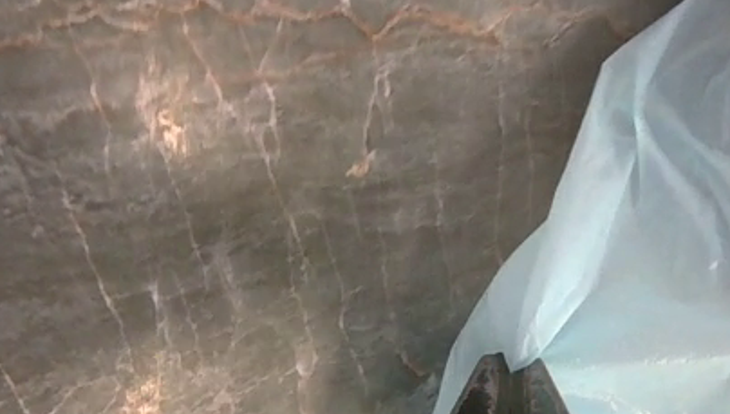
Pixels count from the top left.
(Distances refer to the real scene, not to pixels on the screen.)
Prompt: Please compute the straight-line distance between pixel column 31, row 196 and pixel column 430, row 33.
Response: 7.8 cm.

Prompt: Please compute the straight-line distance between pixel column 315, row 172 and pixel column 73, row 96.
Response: 4.4 cm.

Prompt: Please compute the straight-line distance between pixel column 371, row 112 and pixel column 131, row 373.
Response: 6.6 cm.

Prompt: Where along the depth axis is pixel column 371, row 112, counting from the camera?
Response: 16.0 cm.

